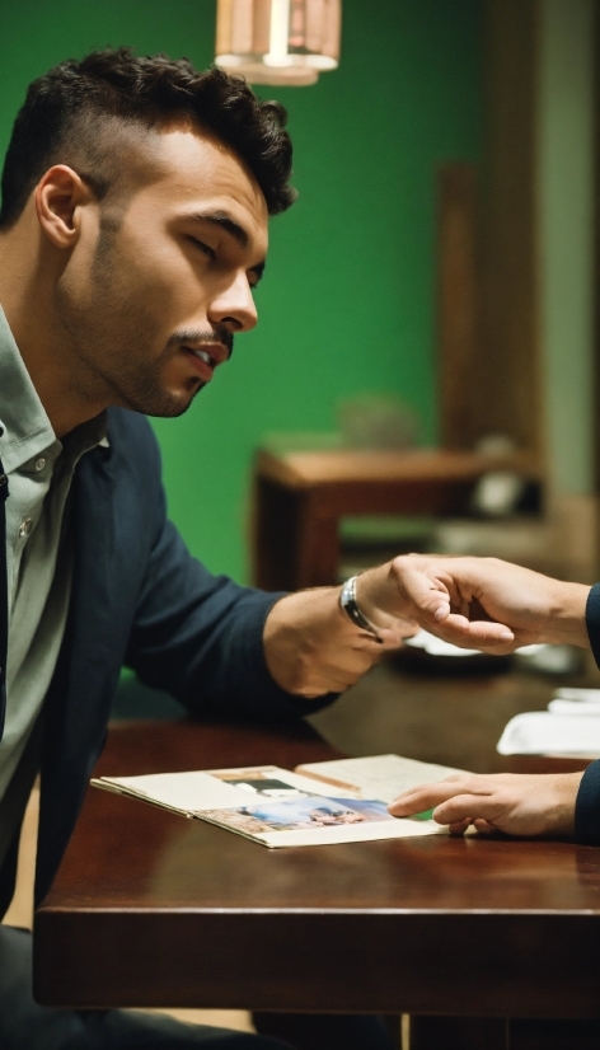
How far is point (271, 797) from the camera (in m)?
1.783
